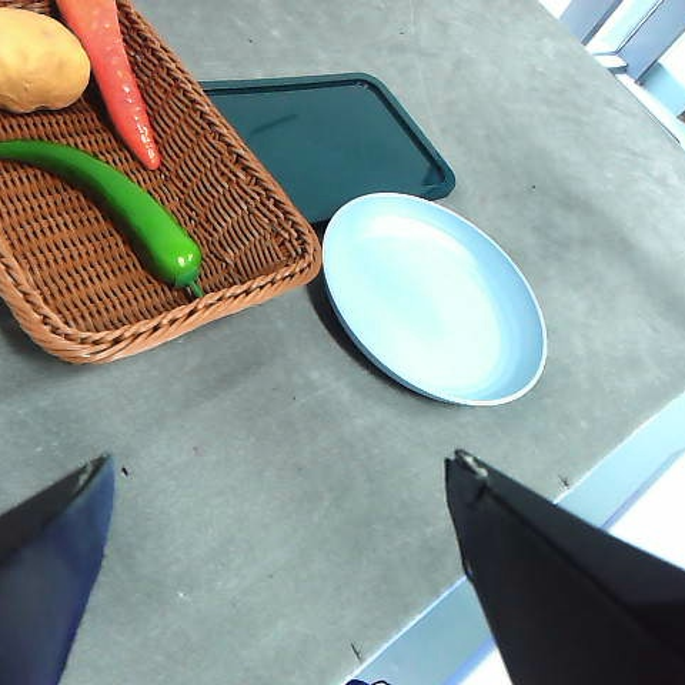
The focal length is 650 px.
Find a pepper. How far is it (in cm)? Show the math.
Pixel: (109, 199)
Edge pixels: (18, 140), (200, 268)
Apparent span = √((200 − 18)² + (268 − 140)²) = 223 px
True span ≈ 14.3 cm
Depth = focal length × true span ÷ apparent span = 650 × 14.3 ÷ 223 = 41.7 cm
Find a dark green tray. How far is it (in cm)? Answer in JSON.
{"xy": [330, 134], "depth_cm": 59.4}
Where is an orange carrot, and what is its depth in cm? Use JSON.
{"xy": [112, 72], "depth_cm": 44.7}
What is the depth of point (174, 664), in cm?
31.4
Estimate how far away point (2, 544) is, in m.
0.092
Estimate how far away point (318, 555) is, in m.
0.373
